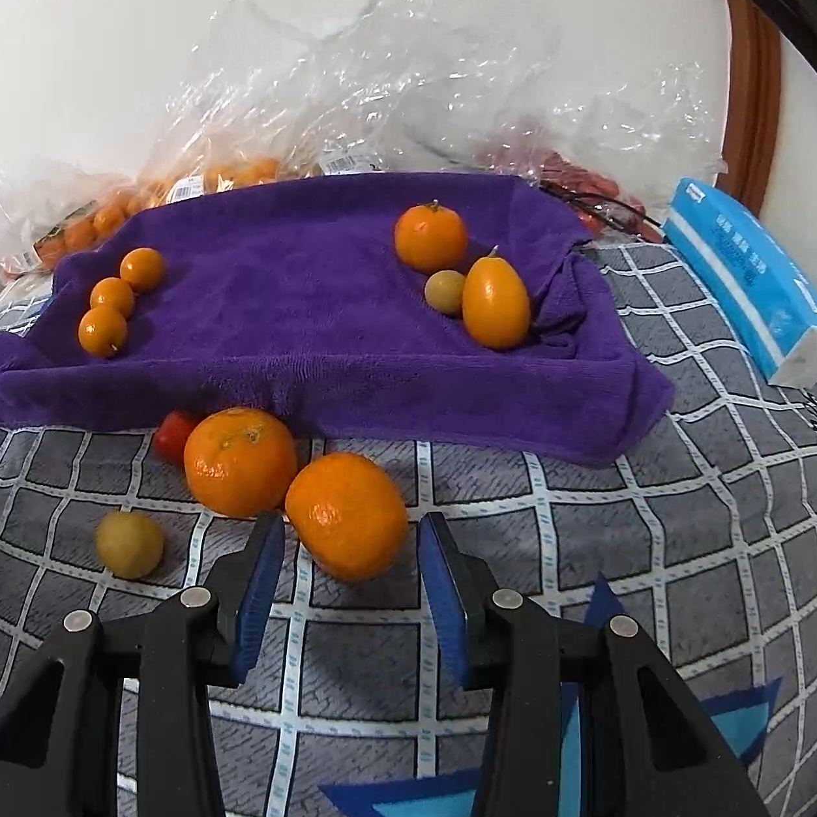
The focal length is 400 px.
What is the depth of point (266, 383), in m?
0.146
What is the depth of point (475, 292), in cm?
16.4
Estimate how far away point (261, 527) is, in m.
0.104
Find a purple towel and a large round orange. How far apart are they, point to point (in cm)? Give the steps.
Purple towel: pixel (286, 307), depth ≈ 21.7 cm
Large round orange: pixel (239, 458), depth ≈ 13.1 cm
Gap in the image plane ≈ 7.6 cm
Depth gap = 21.7 - 13.1 = 8.6 cm
Total distance = √(gap in the image plane² + depth gap²) = √(7.6² + 8.6²) = 11.5 cm
